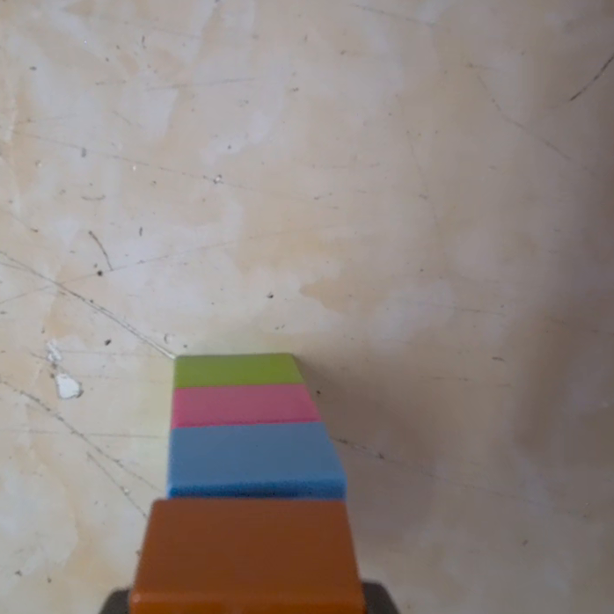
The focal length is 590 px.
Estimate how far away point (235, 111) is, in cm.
14.3
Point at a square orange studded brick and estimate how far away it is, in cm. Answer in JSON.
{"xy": [249, 593], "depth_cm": 8.1}
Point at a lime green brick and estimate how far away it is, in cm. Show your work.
Position in the image: (237, 369)
Opposite edges: (174, 372), (297, 367)
Size in pixels = sqrt((297 - 174)^2 + (372 - 367)^2) = 123 px
Real size ≈ 3.1 cm
Distance from the camera = focal length * real size / size in pixels = 590 * 3.1 / 123 = 14.9 cm
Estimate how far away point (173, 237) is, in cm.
14.9
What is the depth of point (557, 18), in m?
0.144
